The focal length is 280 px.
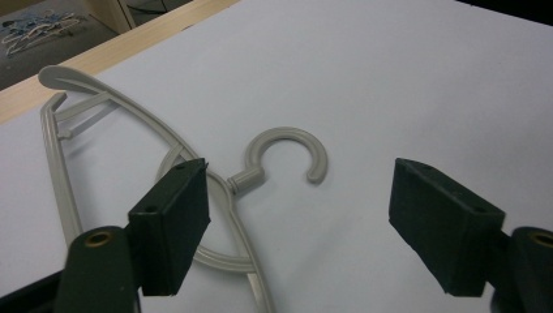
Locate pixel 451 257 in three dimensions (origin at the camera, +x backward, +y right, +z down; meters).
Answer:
(-0.073, 0.046, 0.026)

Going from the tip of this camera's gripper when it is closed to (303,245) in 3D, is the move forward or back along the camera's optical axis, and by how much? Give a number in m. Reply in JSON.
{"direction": "forward", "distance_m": 0.077}

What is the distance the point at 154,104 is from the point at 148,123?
31 mm

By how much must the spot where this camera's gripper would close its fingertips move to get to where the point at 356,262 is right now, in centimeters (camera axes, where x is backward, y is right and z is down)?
(-7.0, 4.2, 6.1)

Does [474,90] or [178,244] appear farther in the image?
[474,90]

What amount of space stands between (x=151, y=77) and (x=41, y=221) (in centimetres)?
16.9

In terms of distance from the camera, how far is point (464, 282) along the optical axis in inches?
2.86

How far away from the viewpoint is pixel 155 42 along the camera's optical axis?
1.246ft

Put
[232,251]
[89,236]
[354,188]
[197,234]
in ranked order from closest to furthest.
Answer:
[89,236]
[197,234]
[232,251]
[354,188]

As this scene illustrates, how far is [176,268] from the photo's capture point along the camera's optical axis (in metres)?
0.07

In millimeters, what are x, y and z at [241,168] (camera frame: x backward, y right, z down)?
(-229, -28, 10)

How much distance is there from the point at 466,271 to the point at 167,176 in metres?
0.09

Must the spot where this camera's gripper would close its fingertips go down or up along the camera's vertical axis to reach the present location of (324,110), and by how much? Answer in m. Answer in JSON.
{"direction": "up", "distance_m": 0.051}

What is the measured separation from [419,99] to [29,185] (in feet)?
1.14

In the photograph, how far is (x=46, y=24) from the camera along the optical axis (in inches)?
65.00

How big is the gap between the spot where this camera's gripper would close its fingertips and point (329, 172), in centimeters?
11.6

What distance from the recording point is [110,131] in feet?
0.85

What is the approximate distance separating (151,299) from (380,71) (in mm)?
285

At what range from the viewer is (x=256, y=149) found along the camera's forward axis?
23.5cm

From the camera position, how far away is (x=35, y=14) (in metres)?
1.71

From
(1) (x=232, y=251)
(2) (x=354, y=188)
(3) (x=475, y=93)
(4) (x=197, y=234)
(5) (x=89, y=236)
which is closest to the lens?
(5) (x=89, y=236)

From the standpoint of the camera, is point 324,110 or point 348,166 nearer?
point 348,166

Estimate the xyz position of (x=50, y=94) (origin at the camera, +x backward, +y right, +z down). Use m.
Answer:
(-0.323, -0.261, -0.072)

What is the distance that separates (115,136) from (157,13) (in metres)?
1.73

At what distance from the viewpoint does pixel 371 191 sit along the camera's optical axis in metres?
0.21

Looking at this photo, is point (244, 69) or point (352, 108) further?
point (244, 69)

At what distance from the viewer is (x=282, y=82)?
0.29 meters
